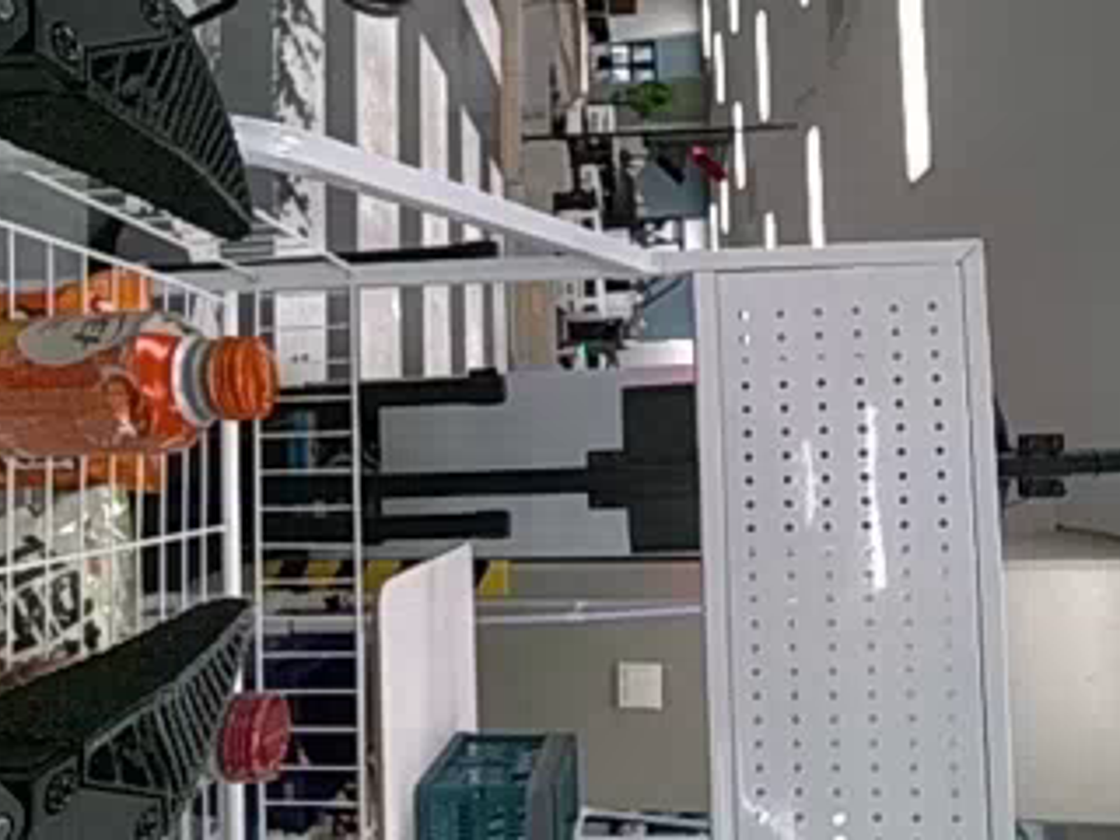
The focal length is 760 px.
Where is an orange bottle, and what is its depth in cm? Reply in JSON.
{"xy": [75, 386], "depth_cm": 31.8}
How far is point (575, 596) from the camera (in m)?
2.18
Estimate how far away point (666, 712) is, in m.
2.09
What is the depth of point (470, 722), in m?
1.68
